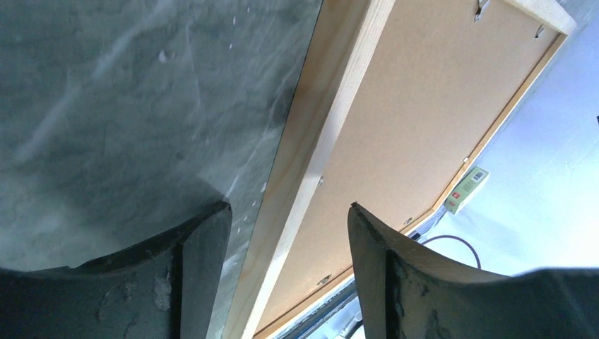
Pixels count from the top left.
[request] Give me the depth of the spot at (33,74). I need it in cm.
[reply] 7.0cm.
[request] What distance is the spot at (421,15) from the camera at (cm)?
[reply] 16.1cm.
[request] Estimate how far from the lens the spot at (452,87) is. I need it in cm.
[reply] 25.8cm.
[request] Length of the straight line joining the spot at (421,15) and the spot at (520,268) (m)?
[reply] 0.842m.
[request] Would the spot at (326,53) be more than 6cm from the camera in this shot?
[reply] Yes.
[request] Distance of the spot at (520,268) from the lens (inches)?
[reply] 29.9in.
